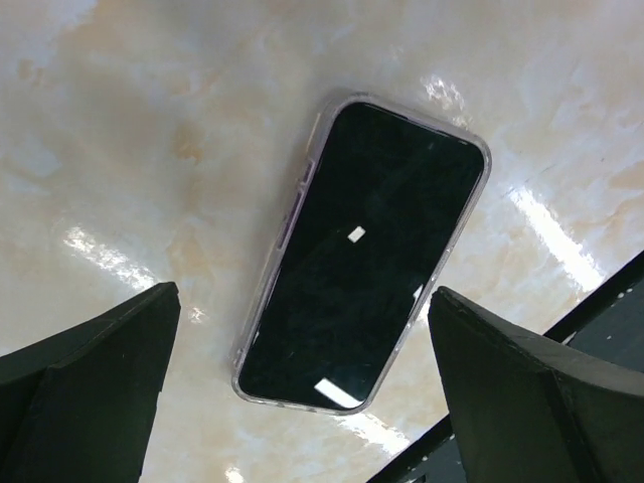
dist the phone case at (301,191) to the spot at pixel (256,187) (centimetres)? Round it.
2 centimetres
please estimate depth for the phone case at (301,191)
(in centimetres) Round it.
18 centimetres
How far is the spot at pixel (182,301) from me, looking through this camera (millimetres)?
192 millimetres
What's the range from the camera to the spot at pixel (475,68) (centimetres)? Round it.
18 centimetres
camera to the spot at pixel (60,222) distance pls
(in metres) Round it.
0.17 metres
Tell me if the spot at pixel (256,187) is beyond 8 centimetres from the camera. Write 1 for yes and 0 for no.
1
